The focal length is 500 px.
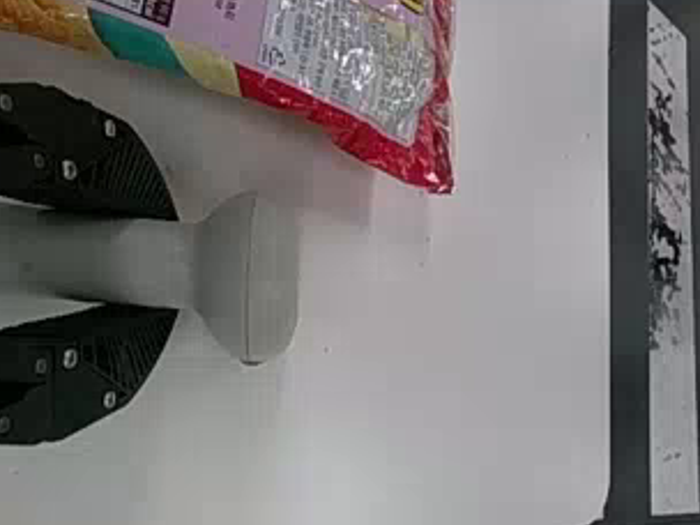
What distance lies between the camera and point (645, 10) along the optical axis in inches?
92.91

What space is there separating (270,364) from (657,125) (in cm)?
257.3

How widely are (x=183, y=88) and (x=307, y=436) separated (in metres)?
0.181

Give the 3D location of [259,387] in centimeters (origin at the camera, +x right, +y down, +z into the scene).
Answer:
(-4.4, 6.1, 24.0)

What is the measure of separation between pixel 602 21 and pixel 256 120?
1.335 feet

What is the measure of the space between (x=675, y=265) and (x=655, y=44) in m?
1.044

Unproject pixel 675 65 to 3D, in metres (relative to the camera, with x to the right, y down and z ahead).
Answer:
(1.590, -0.965, 2.485)

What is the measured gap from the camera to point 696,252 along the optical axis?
2371 mm

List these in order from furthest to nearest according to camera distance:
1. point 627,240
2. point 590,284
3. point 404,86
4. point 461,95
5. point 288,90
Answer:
1. point 627,240
2. point 590,284
3. point 461,95
4. point 404,86
5. point 288,90

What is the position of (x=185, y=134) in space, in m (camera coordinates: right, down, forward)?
(-0.078, -0.060, 0.232)

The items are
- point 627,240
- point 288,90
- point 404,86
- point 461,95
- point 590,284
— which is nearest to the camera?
point 288,90

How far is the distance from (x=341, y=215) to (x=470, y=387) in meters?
0.141

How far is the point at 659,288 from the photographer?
212.0 cm

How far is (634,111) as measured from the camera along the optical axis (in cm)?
217.2

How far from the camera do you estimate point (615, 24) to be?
2170 mm

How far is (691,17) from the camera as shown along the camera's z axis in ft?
8.796

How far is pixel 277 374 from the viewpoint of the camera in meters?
0.246

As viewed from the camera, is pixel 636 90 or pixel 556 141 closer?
pixel 556 141

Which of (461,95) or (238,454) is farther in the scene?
(461,95)

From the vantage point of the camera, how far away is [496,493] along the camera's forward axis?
0.324 m

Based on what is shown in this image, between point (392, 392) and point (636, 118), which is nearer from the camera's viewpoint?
point (392, 392)

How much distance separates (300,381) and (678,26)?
3107mm

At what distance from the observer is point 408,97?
25.3cm
